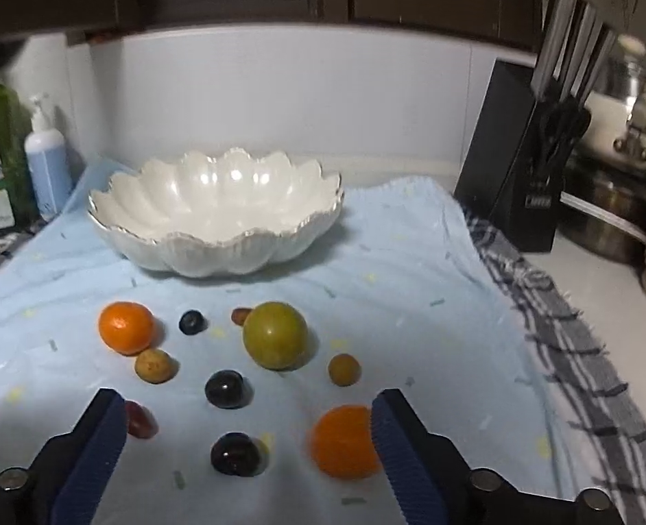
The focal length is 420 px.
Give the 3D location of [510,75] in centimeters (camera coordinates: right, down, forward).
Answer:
(23.5, -22.4, 44.2)

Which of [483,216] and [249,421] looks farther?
[483,216]

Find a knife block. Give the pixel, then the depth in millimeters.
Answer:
(517,177), 475 millimeters

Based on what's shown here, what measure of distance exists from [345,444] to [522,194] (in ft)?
1.316

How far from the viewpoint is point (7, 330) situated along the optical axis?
30.4cm

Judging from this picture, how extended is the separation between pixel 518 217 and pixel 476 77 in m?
0.242

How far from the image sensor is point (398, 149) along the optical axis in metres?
0.629

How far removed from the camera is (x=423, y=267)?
451 mm

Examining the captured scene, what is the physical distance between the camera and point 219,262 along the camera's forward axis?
36.3 centimetres

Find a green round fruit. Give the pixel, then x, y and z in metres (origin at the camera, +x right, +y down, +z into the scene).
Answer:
(276, 336), at (-0.032, 0.052, 0.290)

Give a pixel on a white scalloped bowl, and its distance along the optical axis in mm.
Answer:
(214, 217), 527 mm

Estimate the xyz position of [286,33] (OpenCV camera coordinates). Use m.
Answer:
(-0.039, -0.314, 0.520)

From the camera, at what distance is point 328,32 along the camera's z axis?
0.527 metres

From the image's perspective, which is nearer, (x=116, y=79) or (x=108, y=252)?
(x=108, y=252)

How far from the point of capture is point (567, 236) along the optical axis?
22.27 inches

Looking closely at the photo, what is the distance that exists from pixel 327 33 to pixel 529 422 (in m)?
0.520

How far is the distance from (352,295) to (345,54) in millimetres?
355

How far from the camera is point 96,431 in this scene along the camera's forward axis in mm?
81

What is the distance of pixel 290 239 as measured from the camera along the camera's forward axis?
0.378 metres

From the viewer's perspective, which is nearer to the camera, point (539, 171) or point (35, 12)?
point (35, 12)
